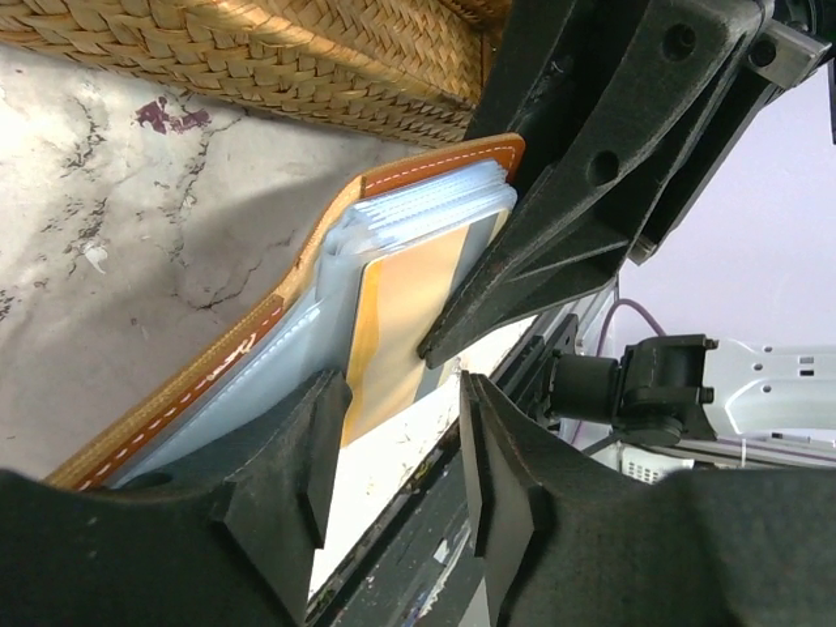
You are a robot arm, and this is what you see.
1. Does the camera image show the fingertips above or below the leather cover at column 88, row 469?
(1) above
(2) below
(1)
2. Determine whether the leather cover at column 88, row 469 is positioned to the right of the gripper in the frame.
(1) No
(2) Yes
(1)
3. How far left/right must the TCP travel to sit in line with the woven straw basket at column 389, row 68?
Left 3 millimetres.
